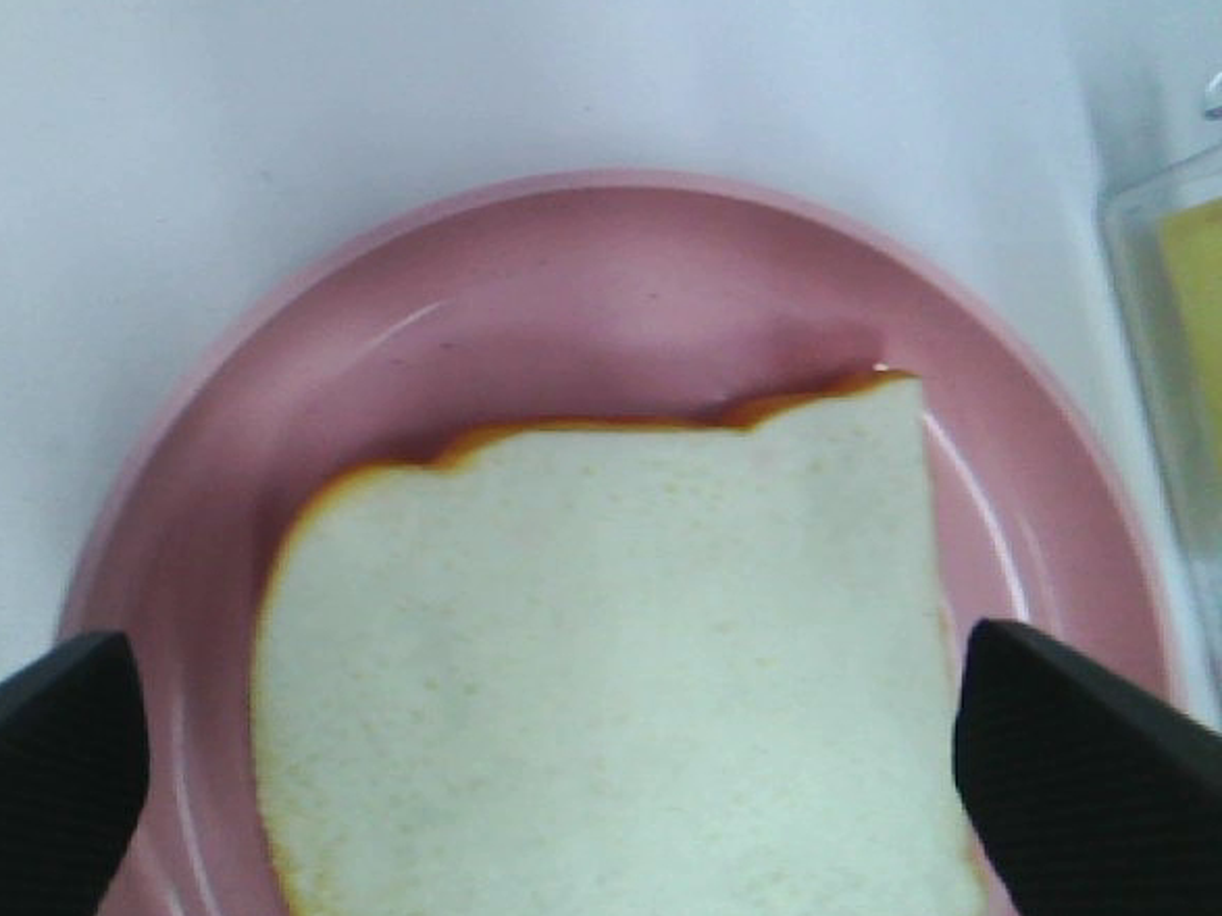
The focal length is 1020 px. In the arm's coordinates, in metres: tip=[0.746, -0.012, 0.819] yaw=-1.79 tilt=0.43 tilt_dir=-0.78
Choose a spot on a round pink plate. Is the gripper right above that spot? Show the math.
Round pink plate: pixel (586, 292)
Going straight down, the gripper lands at: (468, 614)
Gap right in the image ≈ 0.026 m
Gap up in the image ≈ 0.059 m
Image right, in the arm's axes = (cos(yaw), sin(yaw)) = (cos(-1.79), sin(-1.79)) = (-0.217, -0.976)
Image up, in the arm's axes = (-sin(yaw), cos(yaw)) = (0.976, -0.217)
Move = gap right × image right + gap up × image up = 0.026 × (-0.217, -0.976) + 0.059 × (0.976, -0.217) = (0.052, -0.038) m
Goal = tip + move = (0.746, -0.012) + (0.052, -0.038) = (0.798, -0.050) m
Distance to move = √(0.052² + (-0.038)²) = 0.064 m
Lined up (within 0.02 m)? 0.064 ≥ 0.02, so no
